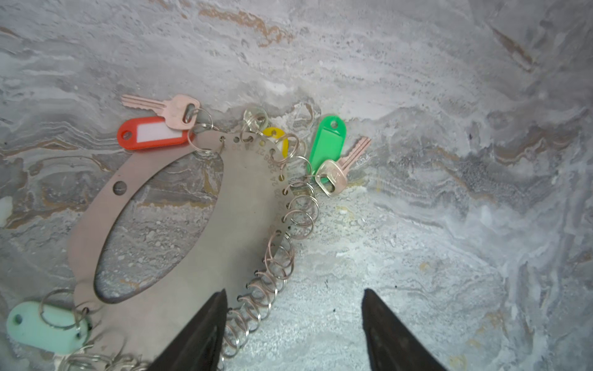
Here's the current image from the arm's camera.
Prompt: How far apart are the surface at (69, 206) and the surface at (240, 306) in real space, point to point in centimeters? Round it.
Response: 13 cm

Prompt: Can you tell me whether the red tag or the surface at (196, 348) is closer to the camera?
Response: the surface at (196, 348)

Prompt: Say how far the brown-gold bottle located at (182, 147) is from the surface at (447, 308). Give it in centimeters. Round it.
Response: no brown-gold bottle in view

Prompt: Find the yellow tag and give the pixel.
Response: (279, 138)

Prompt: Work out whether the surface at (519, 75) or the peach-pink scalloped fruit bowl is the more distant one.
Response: no peach-pink scalloped fruit bowl in view

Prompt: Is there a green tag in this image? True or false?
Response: true

